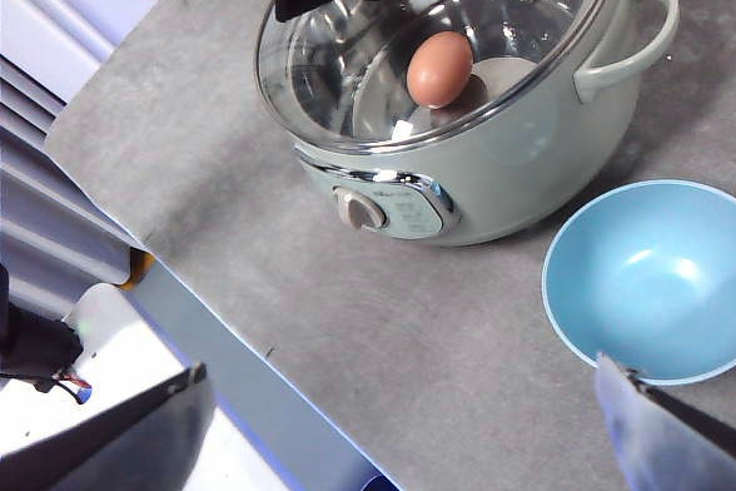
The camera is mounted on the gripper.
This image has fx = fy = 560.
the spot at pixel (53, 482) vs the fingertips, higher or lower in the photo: Lower.
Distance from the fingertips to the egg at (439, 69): 12.2 in.
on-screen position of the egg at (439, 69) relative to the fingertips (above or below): Above.
